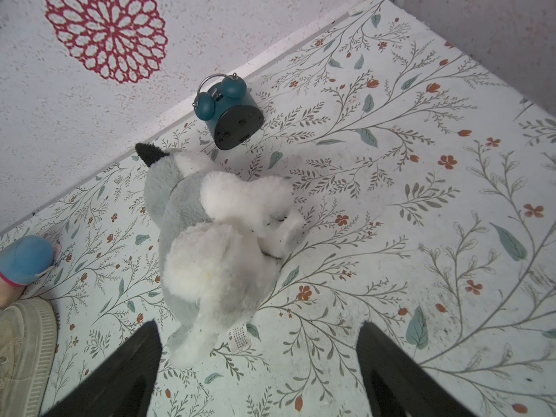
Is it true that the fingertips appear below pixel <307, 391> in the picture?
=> No.
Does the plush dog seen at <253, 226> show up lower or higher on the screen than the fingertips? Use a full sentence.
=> In the photo, the plush dog seen at <253, 226> appears higher than the fingertips.
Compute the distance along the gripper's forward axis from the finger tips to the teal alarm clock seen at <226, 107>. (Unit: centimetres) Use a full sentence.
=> Along the gripper's pointing direction, the teal alarm clock seen at <226, 107> lies ahead of the fingertips by 28.6 cm.
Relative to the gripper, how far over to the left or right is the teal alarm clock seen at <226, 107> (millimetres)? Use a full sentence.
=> I need to move sideways to line up with the teal alarm clock seen at <226, 107>, and the move is 49 mm left.
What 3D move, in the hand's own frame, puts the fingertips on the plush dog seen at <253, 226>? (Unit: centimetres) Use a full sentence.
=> Using the gripper's own axes, the move from the fingertips to the plush dog seen at <253, 226> is 0.6 cm left, 2.0 cm down and 11.3 cm forward.
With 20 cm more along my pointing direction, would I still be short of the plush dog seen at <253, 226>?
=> No
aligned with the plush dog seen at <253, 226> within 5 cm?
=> Yes
